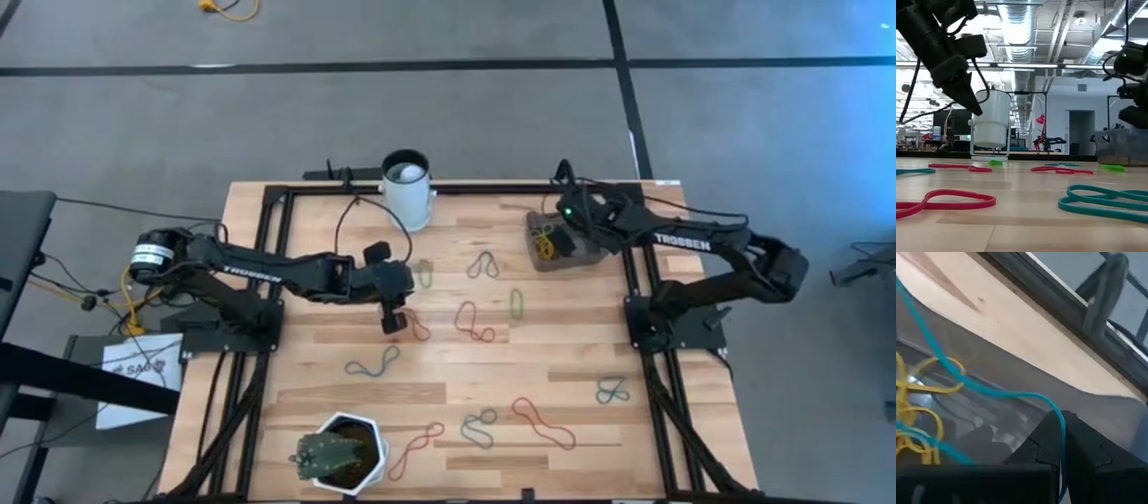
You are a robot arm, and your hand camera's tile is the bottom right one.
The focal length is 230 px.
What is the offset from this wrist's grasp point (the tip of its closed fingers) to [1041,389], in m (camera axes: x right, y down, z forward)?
(-0.001, -0.009, 0.094)

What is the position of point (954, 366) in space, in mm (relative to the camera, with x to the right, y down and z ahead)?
(-52, -9, 181)

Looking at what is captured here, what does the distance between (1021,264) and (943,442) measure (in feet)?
0.548

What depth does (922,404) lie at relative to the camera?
0.546ft

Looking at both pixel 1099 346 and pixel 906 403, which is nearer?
pixel 906 403

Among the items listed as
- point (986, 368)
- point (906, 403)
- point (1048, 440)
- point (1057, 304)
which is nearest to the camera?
point (1048, 440)

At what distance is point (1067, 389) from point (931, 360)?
118 mm

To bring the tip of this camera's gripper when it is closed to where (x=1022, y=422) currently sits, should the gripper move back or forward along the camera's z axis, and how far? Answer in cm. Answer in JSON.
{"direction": "forward", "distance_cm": 8.1}

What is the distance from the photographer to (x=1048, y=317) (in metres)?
0.222

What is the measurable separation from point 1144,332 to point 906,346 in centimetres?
165.3

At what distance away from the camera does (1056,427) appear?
84 millimetres

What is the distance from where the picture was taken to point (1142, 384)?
0.776ft

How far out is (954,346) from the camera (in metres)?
0.184

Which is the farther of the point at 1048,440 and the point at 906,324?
the point at 906,324

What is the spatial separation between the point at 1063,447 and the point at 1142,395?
193 mm

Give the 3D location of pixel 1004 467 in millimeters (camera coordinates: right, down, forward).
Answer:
(-3, 14, 36)

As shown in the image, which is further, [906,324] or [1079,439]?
[906,324]

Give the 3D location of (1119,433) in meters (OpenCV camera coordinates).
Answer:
(0.098, 0.055, 0.220)

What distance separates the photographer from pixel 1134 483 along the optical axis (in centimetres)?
3.9

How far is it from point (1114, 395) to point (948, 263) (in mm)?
198

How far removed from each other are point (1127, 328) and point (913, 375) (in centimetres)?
154.0

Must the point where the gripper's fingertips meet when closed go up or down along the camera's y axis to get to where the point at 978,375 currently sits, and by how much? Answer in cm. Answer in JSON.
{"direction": "up", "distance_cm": 2.2}

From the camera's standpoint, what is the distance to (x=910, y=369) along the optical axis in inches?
6.66

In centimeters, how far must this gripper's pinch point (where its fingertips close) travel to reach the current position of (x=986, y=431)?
8.6

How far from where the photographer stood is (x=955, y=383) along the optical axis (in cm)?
17.8

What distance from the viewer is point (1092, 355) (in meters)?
0.230

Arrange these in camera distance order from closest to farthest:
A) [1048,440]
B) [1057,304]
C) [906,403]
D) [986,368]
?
[1048,440] → [906,403] → [986,368] → [1057,304]
